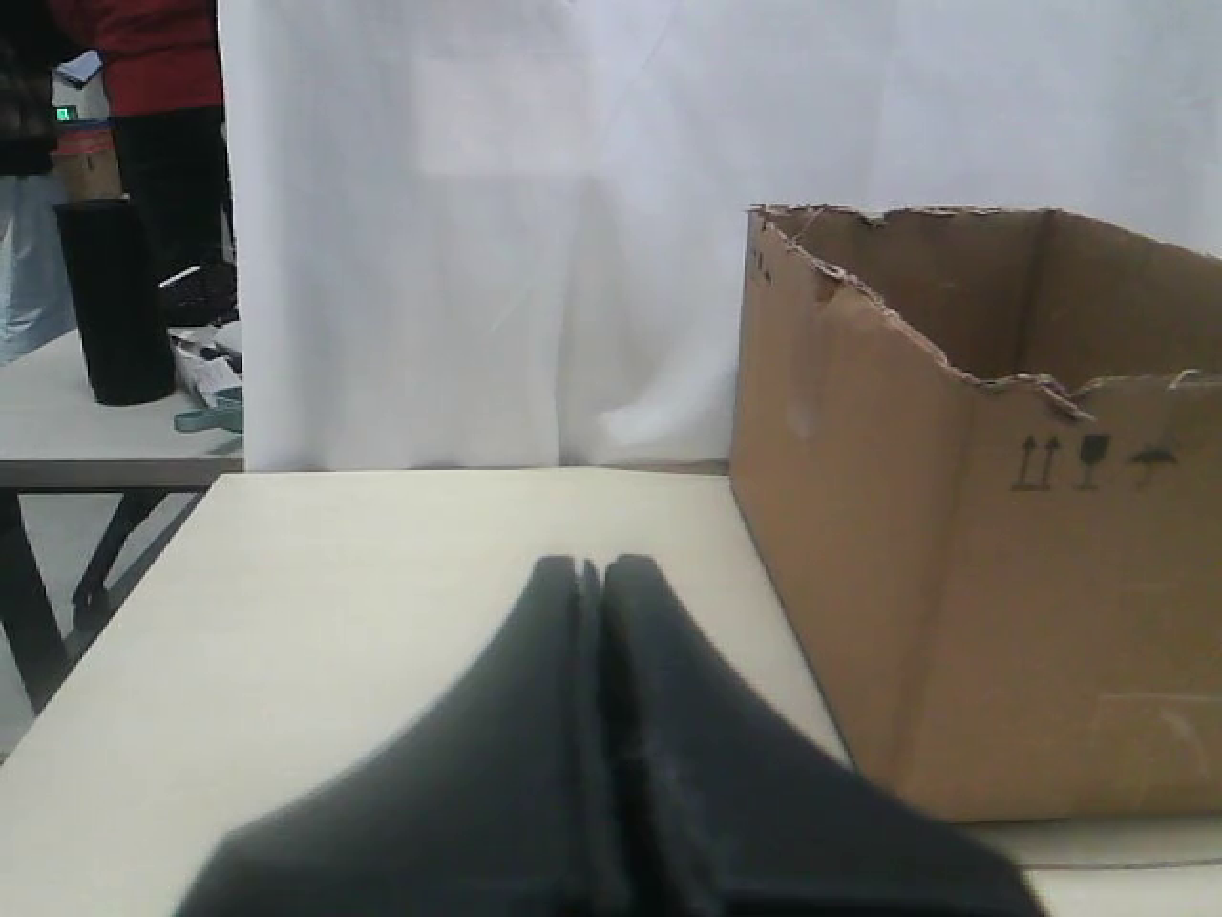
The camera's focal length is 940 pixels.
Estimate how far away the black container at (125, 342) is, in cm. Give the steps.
Actual size ~ 18.3 cm
Opposite edges: (96, 202), (138, 404)
Apparent size = sqrt((138 - 96)**2 + (404 - 202)**2) = 206 px
Depth = focal length * actual size / apparent size = 940 * 18.3 / 206 = 83.5 cm
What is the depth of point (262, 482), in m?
0.69
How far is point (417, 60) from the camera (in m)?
0.59
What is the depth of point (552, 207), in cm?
63.6
